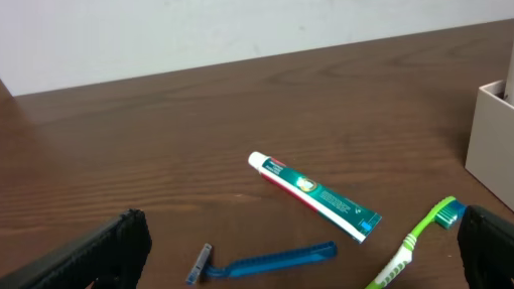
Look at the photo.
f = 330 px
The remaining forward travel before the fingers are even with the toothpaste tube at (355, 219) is 5.3in.
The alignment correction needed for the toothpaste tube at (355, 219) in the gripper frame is 2.0in right and 5.2in down.
